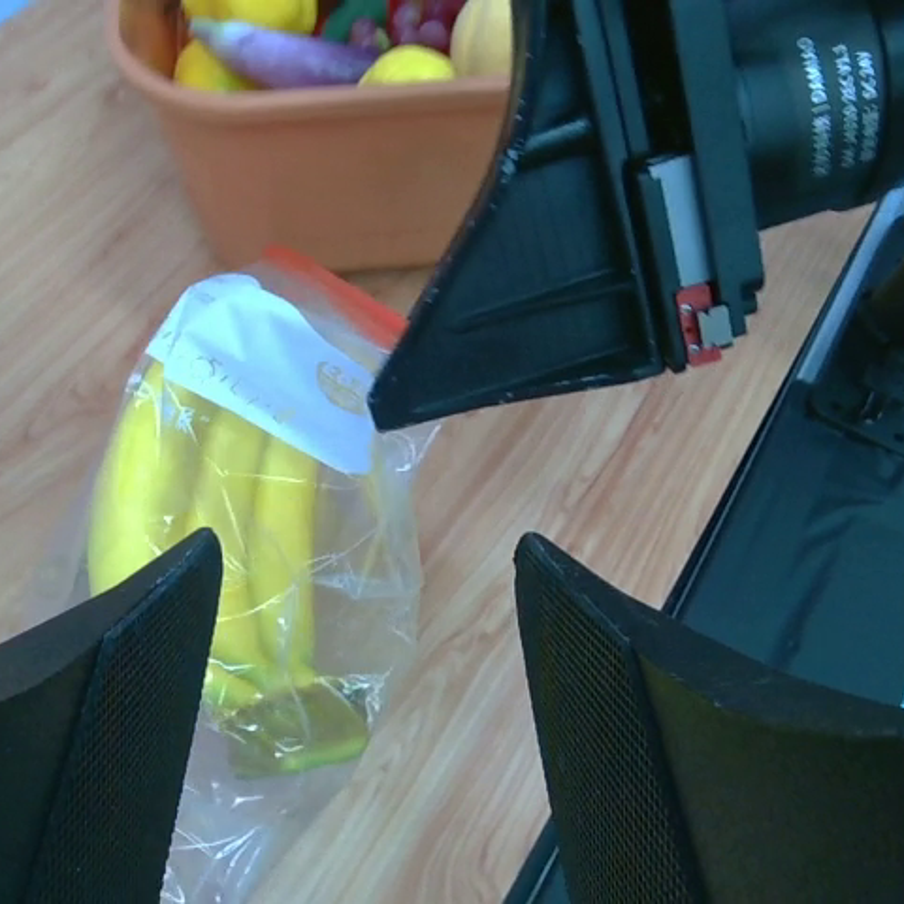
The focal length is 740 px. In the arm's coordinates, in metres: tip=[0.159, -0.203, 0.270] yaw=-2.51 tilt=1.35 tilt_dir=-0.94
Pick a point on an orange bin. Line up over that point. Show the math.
Orange bin: pixel (353, 177)
Going straight down, the gripper lands at: (379, 731)
Gap right in the picture ≈ -0.013 m
Gap up in the picture ≈ 0.273 m
Picture right, in the arm's axes = (cos(yaw), sin(yaw)) = (cos(-2.51), sin(-2.51)) = (-0.807, -0.590)
Picture up, in the arm's axes = (-sin(yaw), cos(yaw)) = (0.590, -0.807)
Move = gap right × picture right + gap up × picture up = -0.013 × (-0.807, -0.590) + 0.273 × (0.590, -0.807) = (0.172, -0.213) m
Goal = tip + move = (0.159, -0.203) + (0.172, -0.213) = (0.331, -0.416) m
Length of the move = √(0.172² + (-0.213)²) = 0.274 m
Lined up before moving (within 0.02 m)? 0.274 ≥ 0.02, so no
